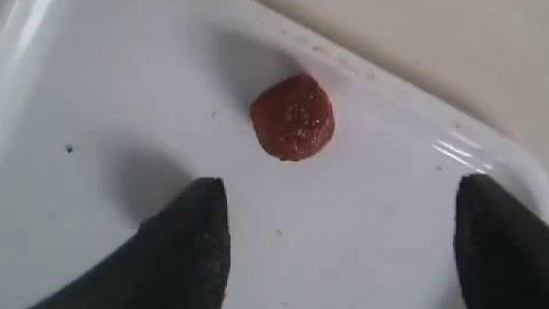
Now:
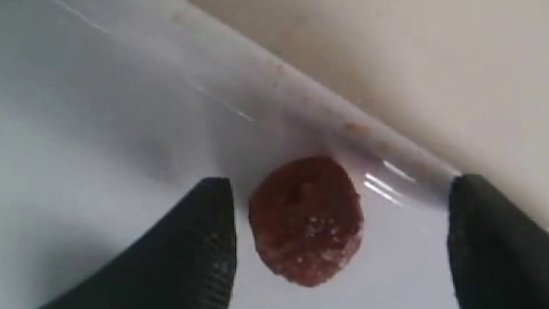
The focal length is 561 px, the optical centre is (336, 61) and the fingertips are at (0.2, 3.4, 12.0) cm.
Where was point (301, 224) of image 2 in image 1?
[289, 121]
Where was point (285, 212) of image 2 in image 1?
[278, 114]
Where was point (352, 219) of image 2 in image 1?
[325, 113]
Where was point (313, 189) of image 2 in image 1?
[296, 97]
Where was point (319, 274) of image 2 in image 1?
[303, 152]
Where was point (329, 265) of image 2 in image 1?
[310, 145]
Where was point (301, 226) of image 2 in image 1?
[289, 122]
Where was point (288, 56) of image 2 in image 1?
[270, 3]
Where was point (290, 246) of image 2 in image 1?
[282, 136]
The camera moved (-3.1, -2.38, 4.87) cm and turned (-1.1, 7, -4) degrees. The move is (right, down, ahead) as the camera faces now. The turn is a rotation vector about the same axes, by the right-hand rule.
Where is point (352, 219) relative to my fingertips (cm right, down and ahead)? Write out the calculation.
Same point in image 1: (325, 113)
Lens distortion: small
With the camera's turn undone = (325, 113) rotated by (1.1, -7, 4) degrees = (253, 99)
Shift in y = 99 − 219 = -120 px
Pixels from centre = 99 − 61 = 38 px
Depth = (focal length × move down − pixels from centre × move ahead) / shift = (561 × (-2.38) − 38 × 4.87) / (-120) = (-1335.18 − 185.06) / (-120) = -1520.24 / (-120) = 12.7 cm
Right of the camera = (x − centre x) × depth / focal length = (352 − 336) × 12.7 / 561 = 0.4 cm
Down from the camera = (y − centre y) × depth / focal length = (219 − 61) × 12.7 / 561 = 3.6 cm
From the fingertips = (right, down, depth) − fingertips = (0.4, 3.6, 12.7) − (0.2, 3.4, 12.0) = (0.2, 0.2, 0.7) cm
Between the fingers? maybe
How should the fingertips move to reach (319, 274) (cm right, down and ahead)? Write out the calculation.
Same point in image 1: (303, 152)
Lens distortion: small
With the camera's turn undone = (303, 152) rotated by (1.1, -7, 4) degrees = (228, 137)
Shift in y = 137 − 274 = -137 px
Pixels from centre = 137 − 61 = 76 px
Depth = (focal length × move down − pixels from centre × move ahead) / shift = (561 × (-2.38) − 76 × 4.87) / (-137) = (-1335.18 − 370.12) / (-137) = -1705.3 / (-137) = 12.4 cm
Right of the camera = (x − centre x) × depth / focal length = (319 − 336) × 12.4 / 561 = -0.4 cm
Down from the camera = (y − centre y) × depth / focal length = (274 − 61) × 12.4 / 561 = 4.7 cm
From the fingertips = (right, down, depth) − fingertips = (-0.4, 4.7, 12.4) − (0.2, 3.4, 12.0) = (-0.6, 1.3, 0.4) cm
Between the fingers? maybe
